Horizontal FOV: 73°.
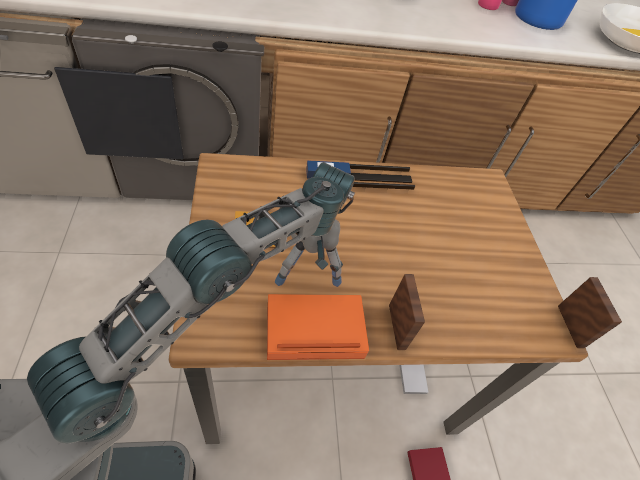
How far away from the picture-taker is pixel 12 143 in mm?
1882

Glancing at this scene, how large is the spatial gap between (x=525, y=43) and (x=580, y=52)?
0.248 m

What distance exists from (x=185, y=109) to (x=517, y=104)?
4.711 feet

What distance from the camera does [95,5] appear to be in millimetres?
1575

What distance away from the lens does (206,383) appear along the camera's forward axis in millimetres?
1087

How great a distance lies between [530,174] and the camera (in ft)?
7.444

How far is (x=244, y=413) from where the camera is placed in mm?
1639

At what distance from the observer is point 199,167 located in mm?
1287

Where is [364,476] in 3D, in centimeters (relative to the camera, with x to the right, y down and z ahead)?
(16.0, 85.0, 156.0)

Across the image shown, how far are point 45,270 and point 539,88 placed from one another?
2.278 m

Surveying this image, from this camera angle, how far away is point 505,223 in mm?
1309

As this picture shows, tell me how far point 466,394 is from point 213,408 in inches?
42.34

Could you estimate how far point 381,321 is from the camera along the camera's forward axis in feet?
3.432

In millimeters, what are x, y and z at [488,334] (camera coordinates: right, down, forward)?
(413, 231, 1063)

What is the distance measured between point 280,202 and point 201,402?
0.756 meters

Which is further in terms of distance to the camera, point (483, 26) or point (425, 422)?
point (483, 26)

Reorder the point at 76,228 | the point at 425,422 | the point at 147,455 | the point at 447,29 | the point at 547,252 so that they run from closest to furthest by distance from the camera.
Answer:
1. the point at 147,455
2. the point at 425,422
3. the point at 447,29
4. the point at 76,228
5. the point at 547,252

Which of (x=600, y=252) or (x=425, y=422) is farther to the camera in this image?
(x=600, y=252)

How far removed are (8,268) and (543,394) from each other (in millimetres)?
2361

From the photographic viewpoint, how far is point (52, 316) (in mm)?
1774

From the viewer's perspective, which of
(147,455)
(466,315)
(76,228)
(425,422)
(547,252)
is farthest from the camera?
(547,252)

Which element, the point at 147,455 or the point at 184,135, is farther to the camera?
the point at 184,135

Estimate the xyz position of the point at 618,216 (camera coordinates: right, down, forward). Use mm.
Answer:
(1800, -142, 2617)
